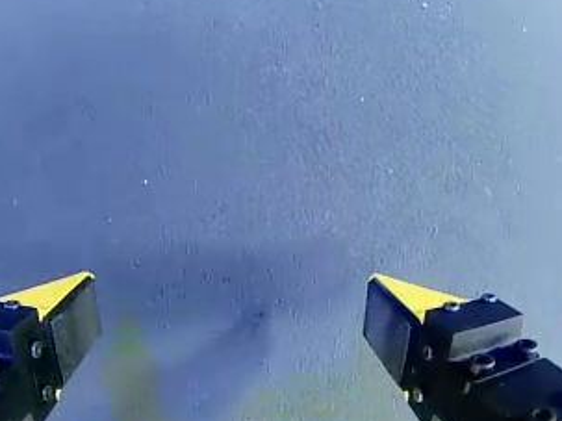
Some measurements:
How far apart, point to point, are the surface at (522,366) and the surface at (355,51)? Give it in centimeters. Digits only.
12.3
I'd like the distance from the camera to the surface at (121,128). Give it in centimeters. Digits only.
12.9
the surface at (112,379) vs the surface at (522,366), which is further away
surface at (112,379)
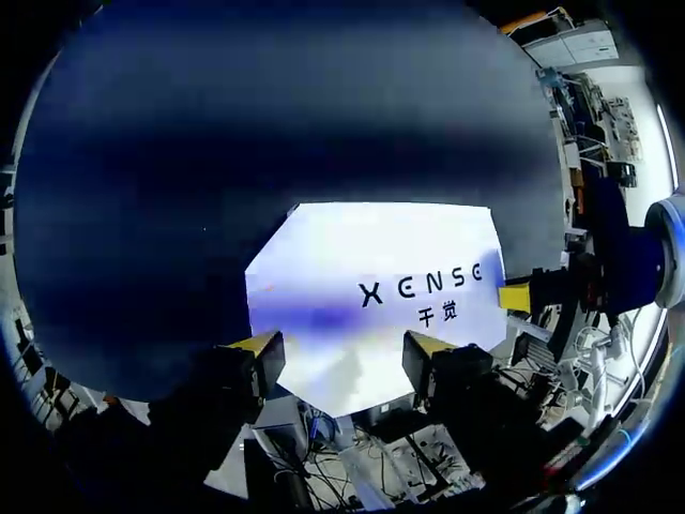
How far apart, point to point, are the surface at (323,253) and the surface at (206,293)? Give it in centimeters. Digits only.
11.2
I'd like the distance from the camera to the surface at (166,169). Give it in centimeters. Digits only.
13.7
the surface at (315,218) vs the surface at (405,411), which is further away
surface at (405,411)
